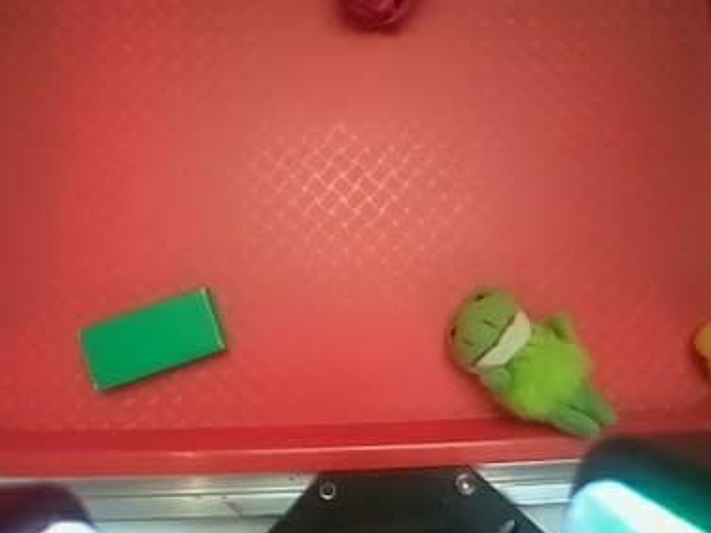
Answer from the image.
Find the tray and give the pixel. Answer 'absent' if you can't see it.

x=0, y=72

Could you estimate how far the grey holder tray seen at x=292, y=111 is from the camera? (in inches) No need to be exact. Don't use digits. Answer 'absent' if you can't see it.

absent

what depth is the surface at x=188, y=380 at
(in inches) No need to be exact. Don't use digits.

Eleven inches.

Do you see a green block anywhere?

Yes.

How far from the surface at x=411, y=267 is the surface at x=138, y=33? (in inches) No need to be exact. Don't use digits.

Seven inches.

